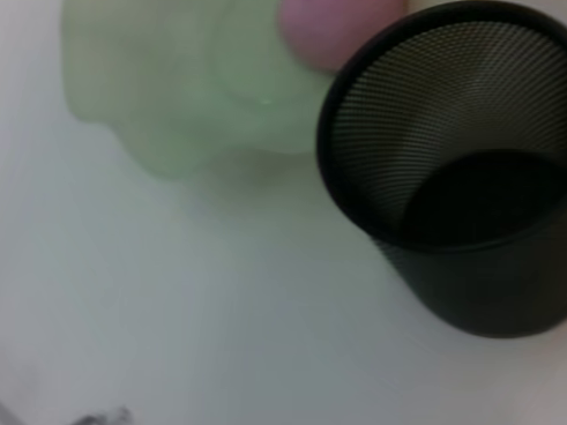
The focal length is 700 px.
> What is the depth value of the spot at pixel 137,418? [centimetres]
~32.5 centimetres
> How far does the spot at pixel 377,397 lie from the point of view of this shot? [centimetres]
~28.4 centimetres
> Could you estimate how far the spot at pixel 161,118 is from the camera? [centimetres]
~35.7 centimetres
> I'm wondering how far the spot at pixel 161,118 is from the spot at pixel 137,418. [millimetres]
~148 millimetres
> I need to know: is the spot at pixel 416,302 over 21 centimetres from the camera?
Yes
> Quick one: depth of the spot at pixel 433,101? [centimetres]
~25.7 centimetres
